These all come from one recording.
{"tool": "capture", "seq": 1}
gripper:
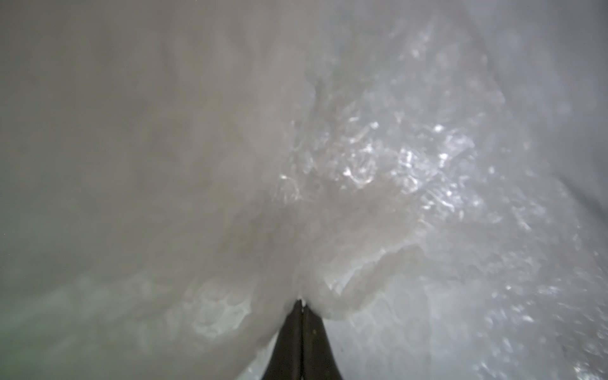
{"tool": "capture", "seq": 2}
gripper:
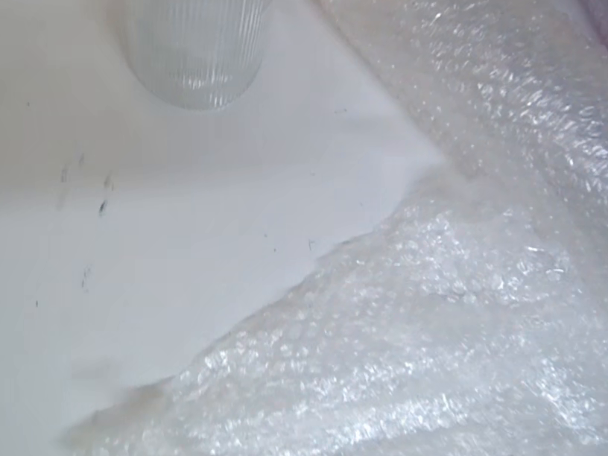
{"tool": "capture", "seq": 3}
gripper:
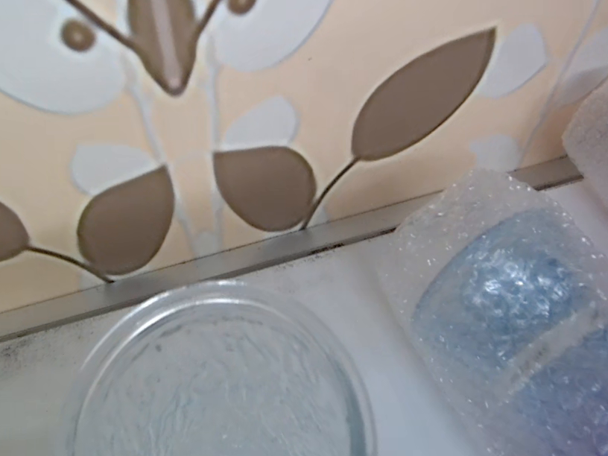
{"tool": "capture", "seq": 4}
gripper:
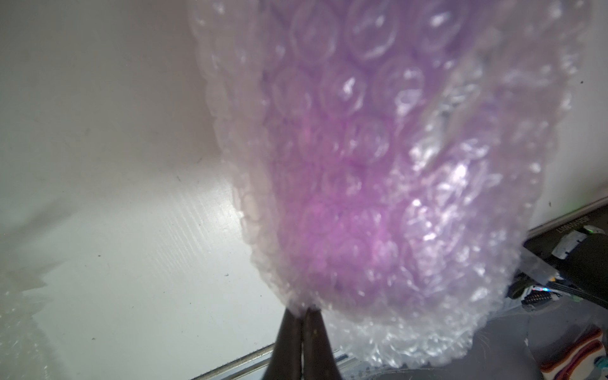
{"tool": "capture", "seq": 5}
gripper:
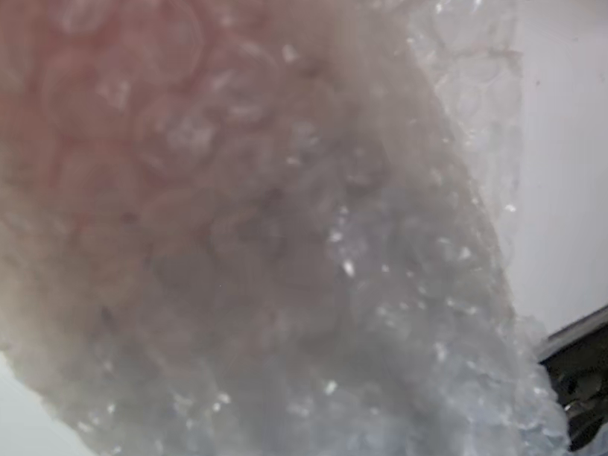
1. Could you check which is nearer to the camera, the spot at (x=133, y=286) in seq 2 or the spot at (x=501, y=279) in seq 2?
the spot at (x=133, y=286) in seq 2
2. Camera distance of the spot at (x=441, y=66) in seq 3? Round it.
around 0.34 m
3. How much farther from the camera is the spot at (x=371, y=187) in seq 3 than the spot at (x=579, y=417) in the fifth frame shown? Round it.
0.07 m
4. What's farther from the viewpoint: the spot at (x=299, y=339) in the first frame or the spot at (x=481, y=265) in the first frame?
the spot at (x=481, y=265) in the first frame
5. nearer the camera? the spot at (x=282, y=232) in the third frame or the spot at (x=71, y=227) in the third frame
the spot at (x=71, y=227) in the third frame
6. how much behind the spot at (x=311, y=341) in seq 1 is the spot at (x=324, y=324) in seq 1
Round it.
around 0.05 m
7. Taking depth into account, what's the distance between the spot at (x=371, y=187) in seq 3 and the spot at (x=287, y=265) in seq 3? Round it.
around 0.09 m
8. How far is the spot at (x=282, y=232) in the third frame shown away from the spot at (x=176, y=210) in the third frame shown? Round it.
around 0.09 m
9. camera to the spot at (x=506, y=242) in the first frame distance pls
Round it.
around 0.11 m
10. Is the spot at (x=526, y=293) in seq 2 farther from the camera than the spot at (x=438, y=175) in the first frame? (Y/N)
Y
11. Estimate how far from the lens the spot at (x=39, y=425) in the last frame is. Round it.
around 0.19 m
